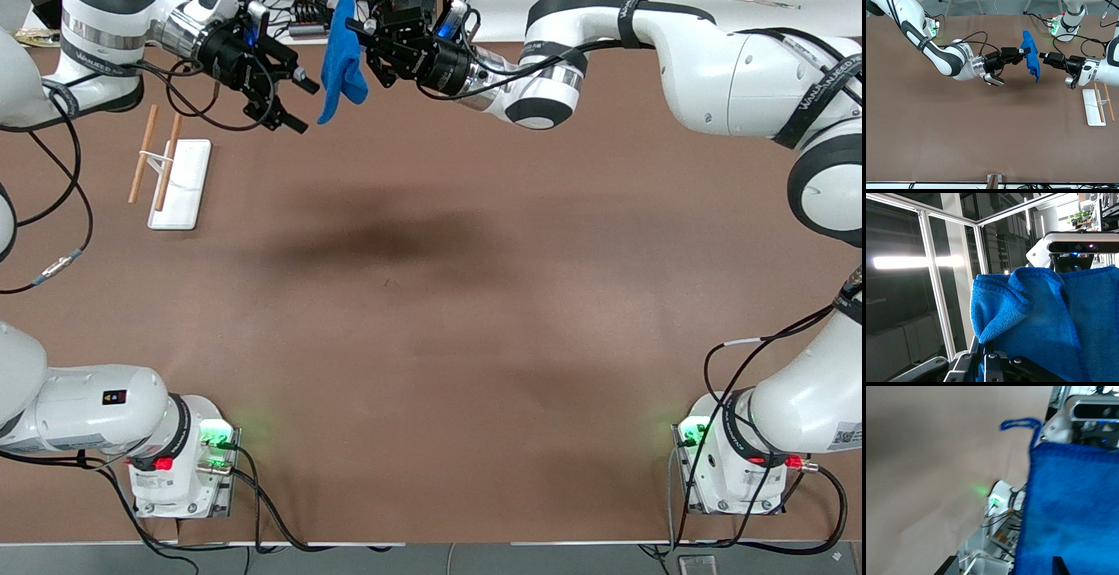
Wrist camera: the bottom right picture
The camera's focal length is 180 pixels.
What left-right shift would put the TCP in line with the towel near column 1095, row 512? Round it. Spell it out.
nine centimetres to the right

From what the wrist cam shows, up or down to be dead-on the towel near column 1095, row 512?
up

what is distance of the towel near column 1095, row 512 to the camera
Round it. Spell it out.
seventeen centimetres

